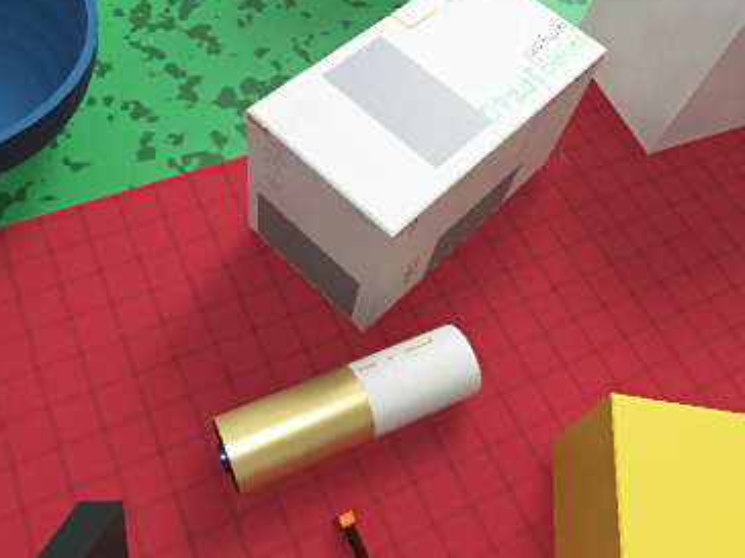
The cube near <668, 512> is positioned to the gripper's right.
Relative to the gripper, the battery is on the left.
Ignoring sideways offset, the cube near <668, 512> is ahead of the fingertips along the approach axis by 0.037 m.
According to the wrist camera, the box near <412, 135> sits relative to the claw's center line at 0.065 m up.
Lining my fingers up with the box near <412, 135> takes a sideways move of 0.003 m left.
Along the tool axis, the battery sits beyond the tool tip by 0.064 m.
